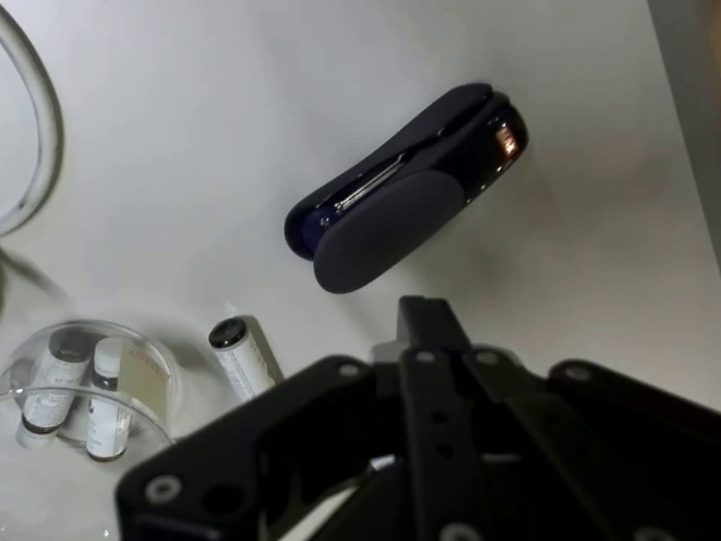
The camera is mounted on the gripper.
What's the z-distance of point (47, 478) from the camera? around 354 mm
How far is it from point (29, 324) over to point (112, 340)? around 47 mm
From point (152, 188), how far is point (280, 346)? around 127 mm
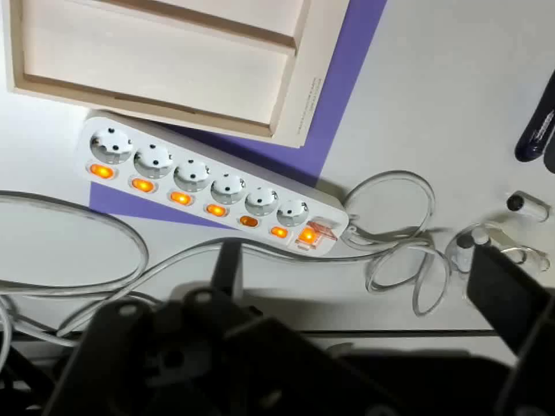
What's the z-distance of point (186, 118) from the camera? around 445 mm
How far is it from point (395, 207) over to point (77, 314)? around 461 mm
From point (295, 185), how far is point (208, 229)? around 128 mm
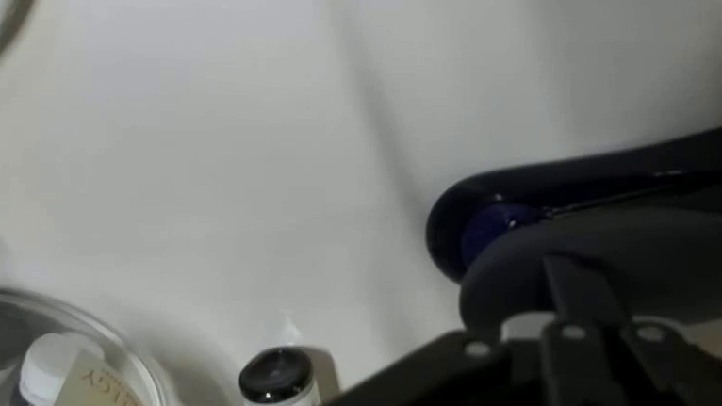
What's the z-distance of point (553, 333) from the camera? around 123 mm
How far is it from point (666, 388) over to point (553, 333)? around 25 mm
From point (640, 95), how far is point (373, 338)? around 117 mm
